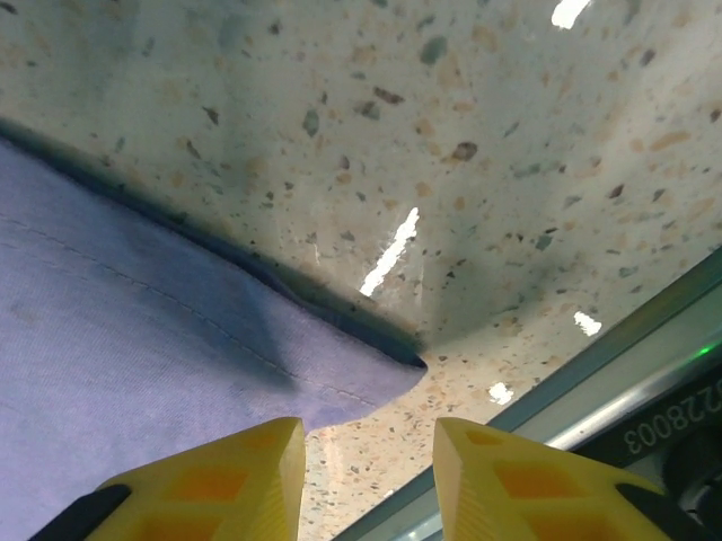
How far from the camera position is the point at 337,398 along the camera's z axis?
0.108m

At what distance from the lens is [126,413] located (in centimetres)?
11.8

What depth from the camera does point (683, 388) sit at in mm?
109

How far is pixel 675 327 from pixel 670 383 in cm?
2.1

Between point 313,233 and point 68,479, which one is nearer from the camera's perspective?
point 313,233

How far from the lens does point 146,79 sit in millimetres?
61

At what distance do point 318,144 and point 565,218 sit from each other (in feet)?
0.142

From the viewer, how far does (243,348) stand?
94 mm

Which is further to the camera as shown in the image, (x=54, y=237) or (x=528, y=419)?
(x=528, y=419)

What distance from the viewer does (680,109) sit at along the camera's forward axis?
0.205 feet

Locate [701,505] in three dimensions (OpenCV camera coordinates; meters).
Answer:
(0.083, 0.057, 0.108)

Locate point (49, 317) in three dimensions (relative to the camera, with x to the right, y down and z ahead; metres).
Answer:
(-0.067, 0.009, 0.093)

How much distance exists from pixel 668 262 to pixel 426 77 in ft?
0.191

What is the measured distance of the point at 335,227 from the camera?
0.253 ft

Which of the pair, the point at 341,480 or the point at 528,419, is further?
the point at 341,480

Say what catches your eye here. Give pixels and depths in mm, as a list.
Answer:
- speckled table [451,135]: 66 mm

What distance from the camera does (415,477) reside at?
14.1 cm
